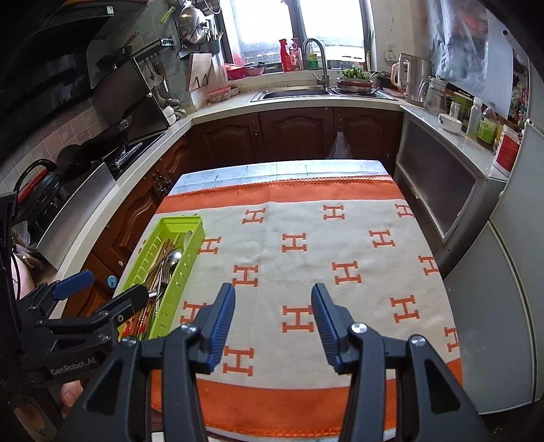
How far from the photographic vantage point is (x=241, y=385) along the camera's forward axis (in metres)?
0.23

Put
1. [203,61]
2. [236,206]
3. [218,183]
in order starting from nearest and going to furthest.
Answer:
[236,206] → [218,183] → [203,61]

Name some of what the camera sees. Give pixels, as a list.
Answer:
- grey fridge (510, 272)

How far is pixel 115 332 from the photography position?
0.08m

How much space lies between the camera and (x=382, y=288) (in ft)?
0.98

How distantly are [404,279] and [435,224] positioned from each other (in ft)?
1.73

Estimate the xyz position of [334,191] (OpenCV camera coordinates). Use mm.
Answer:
(147, -104, 479)

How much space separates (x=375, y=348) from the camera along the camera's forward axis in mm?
65

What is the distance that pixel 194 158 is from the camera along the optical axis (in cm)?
97.4

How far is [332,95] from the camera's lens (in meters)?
0.85

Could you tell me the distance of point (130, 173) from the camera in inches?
21.60

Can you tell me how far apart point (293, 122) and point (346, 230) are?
0.74 m

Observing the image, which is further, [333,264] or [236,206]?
[236,206]

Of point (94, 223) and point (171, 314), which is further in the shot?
point (94, 223)

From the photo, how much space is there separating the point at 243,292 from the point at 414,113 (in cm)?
96.2

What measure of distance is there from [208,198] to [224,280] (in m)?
0.26

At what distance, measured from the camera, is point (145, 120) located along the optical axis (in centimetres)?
79.5

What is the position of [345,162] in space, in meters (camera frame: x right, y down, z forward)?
(0.219, -0.217, 0.575)
